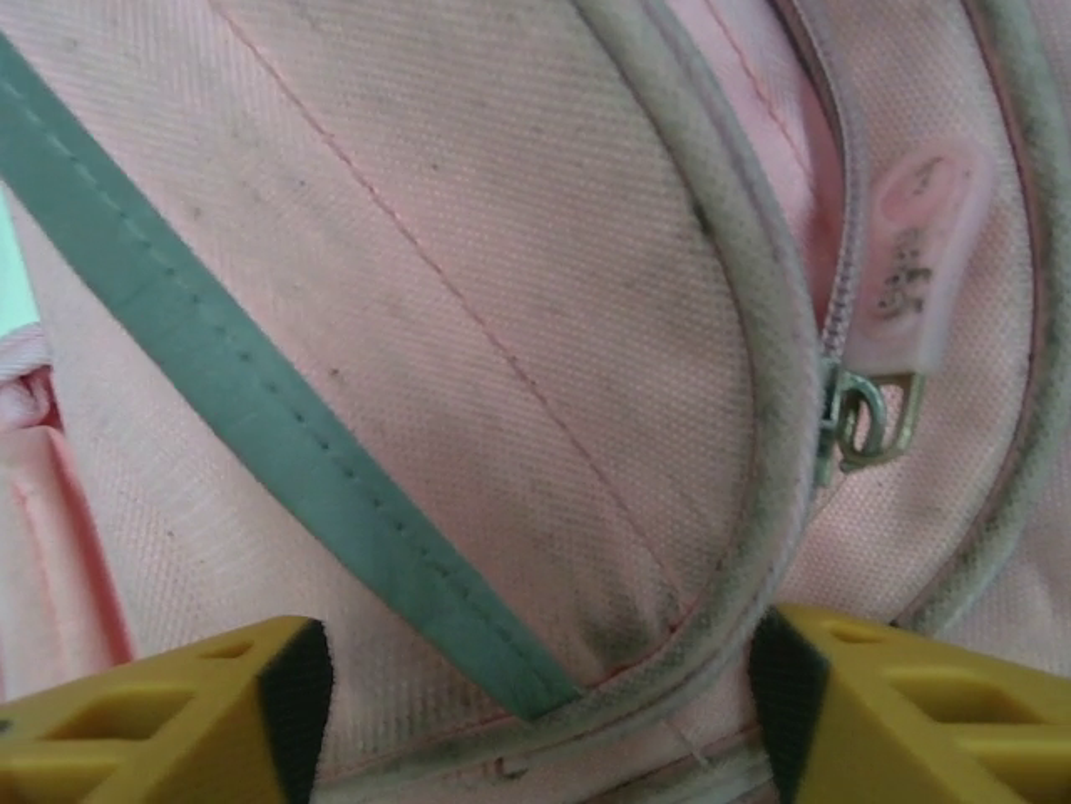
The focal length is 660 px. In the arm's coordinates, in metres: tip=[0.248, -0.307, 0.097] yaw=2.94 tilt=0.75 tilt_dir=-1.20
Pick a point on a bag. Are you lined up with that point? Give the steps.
Bag: pixel (496, 335)
Spot straight below the gripper: (534, 636)
Offset right in the image ≈ 0.002 m
Offset up in the image ≈ 0.041 m
Image right, in the arm's axes = (cos(yaw), sin(yaw)) = (cos(2.94), sin(2.94)) = (-0.980, 0.200)
Image up, in the arm's axes = (-sin(yaw), cos(yaw)) = (-0.200, -0.980)
Move = offset right × image right + offset up × image up = 0.002 × (-0.980, 0.200) + 0.041 × (-0.200, -0.980) = (-0.010, -0.040) m
New position = tip + move = (0.248, -0.307) + (-0.010, -0.040) = (0.238, -0.347) m
Length of the move = √((-0.010)² + (-0.040)²) = 0.041 m
Lined up (within 0.02 m)? 0.041 ≥ 0.02, so no
